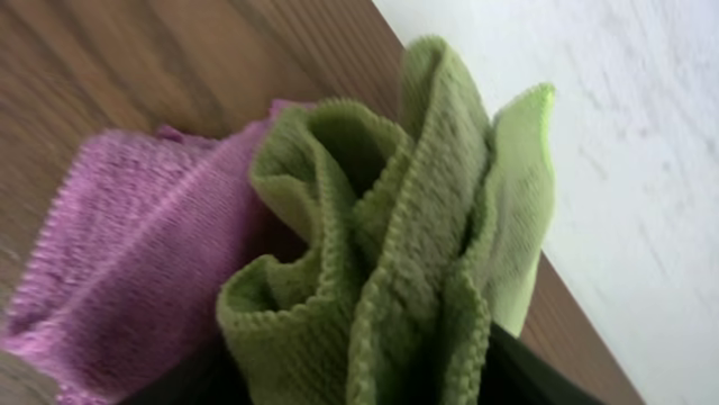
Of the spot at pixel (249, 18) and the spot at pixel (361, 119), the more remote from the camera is the spot at pixel (249, 18).
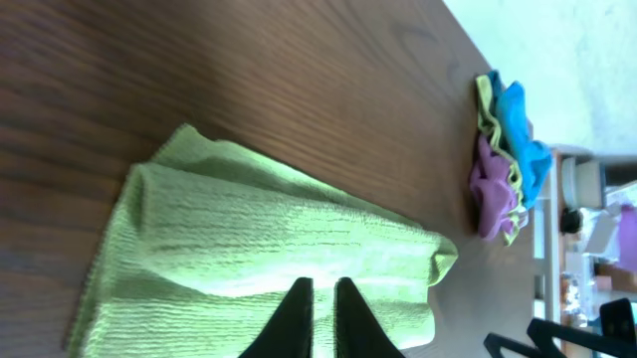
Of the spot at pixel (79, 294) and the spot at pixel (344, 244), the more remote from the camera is the spot at pixel (344, 244).
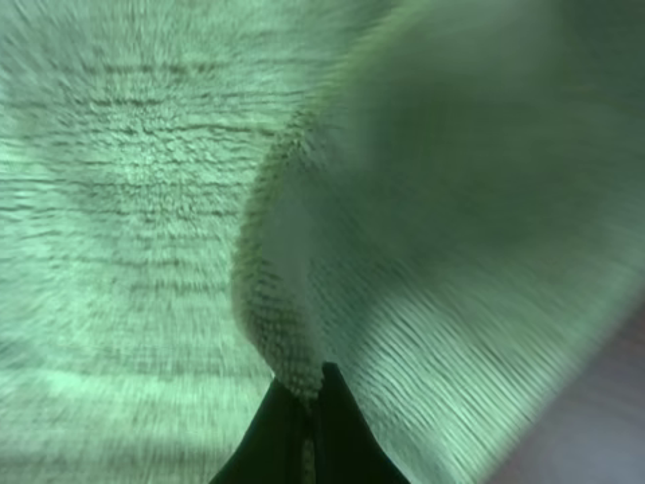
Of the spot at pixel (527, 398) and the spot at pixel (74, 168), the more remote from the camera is the spot at pixel (527, 398).
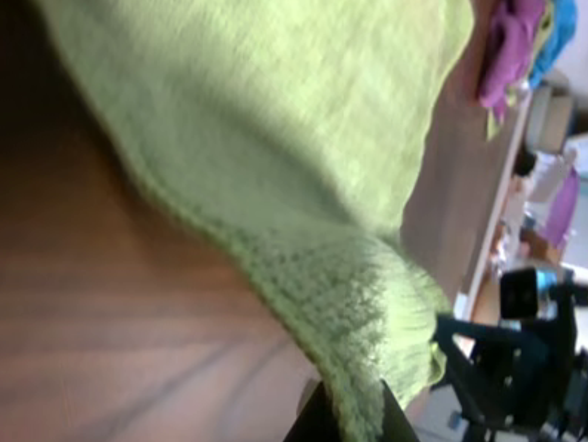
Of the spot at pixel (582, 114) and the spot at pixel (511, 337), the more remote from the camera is the spot at pixel (582, 114).
